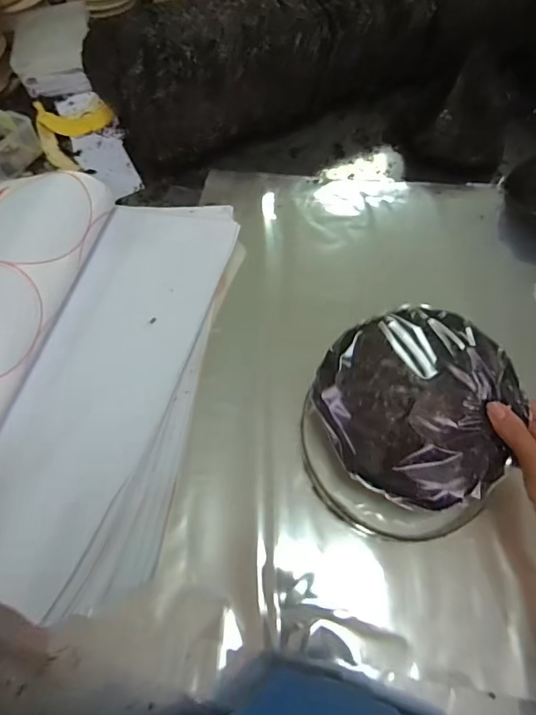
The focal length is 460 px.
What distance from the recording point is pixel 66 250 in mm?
550

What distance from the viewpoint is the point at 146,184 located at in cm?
65.4

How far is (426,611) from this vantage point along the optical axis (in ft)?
1.51

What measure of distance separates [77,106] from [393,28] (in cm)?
52.6

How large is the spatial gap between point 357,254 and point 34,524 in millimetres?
457

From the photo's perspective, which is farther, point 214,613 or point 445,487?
point 214,613

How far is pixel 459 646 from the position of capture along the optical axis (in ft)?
1.47

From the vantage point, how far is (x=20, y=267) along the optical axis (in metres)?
0.51

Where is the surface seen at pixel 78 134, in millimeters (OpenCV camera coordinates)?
(-309, -362, 694)

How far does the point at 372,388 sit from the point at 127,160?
51.6 cm

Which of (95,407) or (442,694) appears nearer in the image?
(442,694)

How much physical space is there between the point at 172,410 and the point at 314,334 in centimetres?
17.8

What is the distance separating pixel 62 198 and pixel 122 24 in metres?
0.23

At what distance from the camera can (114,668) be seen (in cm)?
44.7

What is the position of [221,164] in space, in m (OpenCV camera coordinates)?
(-0.070, -0.293, 0.658)

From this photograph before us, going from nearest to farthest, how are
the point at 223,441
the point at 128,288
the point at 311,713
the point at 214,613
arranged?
the point at 311,713 → the point at 214,613 → the point at 223,441 → the point at 128,288

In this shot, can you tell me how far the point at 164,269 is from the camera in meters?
0.57

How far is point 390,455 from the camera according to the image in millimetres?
416

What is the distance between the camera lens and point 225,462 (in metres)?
0.50

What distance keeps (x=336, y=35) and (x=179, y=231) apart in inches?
13.80

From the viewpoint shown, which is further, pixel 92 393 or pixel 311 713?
pixel 92 393

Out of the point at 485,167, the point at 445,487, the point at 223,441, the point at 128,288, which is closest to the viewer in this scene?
the point at 445,487

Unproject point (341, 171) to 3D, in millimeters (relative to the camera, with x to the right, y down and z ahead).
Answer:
(109, -277, 649)
